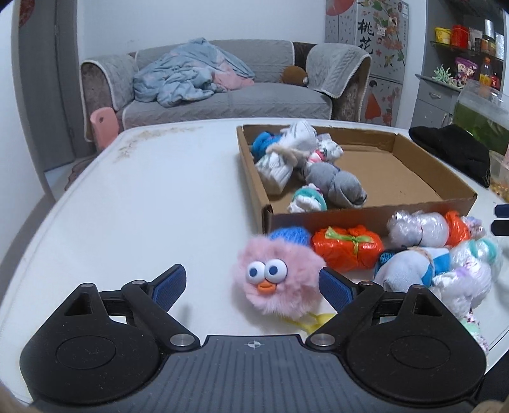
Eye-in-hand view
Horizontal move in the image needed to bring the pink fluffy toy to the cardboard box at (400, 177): right.
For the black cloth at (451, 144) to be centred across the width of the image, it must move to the left.
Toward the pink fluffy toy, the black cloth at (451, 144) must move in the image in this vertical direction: down.
